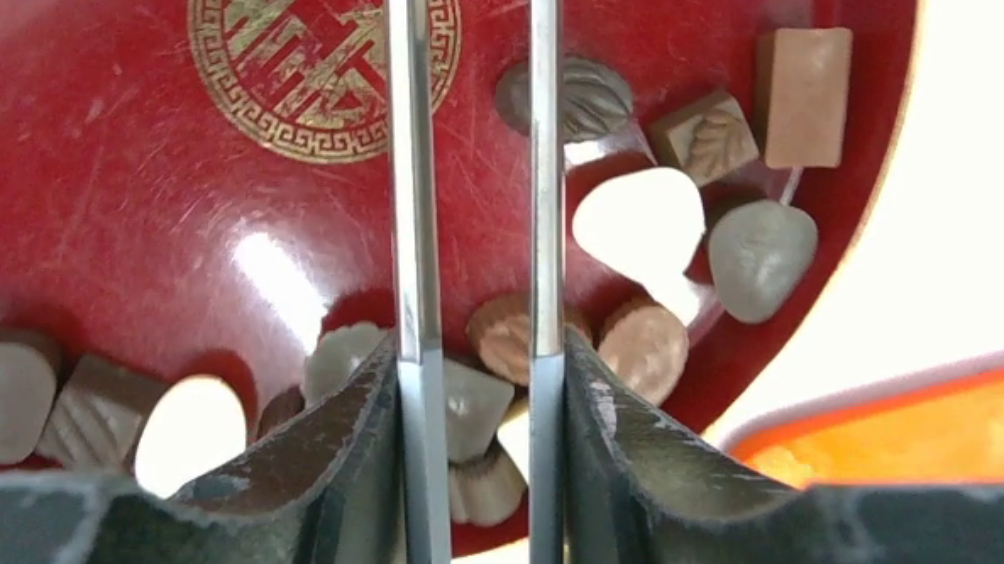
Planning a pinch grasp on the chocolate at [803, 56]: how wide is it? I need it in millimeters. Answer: 23mm
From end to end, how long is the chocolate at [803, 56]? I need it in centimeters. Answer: 3.5cm
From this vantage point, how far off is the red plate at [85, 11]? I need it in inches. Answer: 7.3in
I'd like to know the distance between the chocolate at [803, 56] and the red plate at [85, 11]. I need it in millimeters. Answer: 184mm
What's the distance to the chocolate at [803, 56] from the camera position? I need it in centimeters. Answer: 18.9cm
